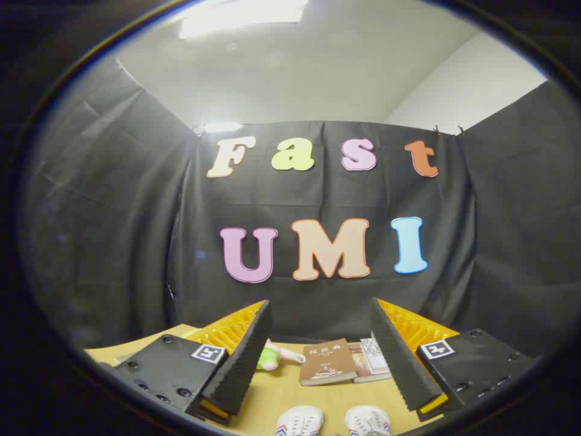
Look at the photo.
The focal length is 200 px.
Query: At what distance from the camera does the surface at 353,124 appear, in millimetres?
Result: 1164
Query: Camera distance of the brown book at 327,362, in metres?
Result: 0.460
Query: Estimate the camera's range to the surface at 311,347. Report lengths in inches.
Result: 23.7
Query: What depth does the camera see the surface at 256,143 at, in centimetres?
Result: 124.7
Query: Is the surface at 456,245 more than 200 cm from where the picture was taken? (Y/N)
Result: N.
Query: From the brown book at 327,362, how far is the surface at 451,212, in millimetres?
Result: 1008
